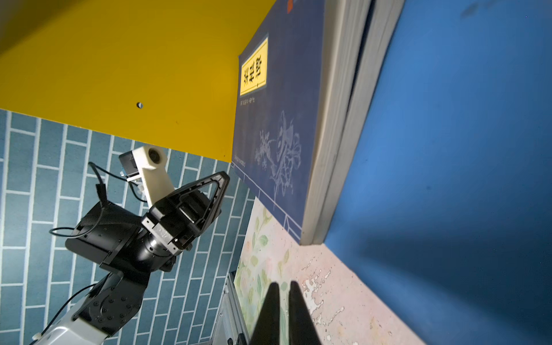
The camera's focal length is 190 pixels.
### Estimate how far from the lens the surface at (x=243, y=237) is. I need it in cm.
68.5 cm

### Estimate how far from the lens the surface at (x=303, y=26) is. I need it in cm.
10.3 cm

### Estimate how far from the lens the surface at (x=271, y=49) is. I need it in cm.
14.9 cm

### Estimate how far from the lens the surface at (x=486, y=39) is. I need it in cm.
6.2 cm

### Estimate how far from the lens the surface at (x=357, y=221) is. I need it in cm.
9.7 cm

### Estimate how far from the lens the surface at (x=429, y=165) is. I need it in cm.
7.1 cm

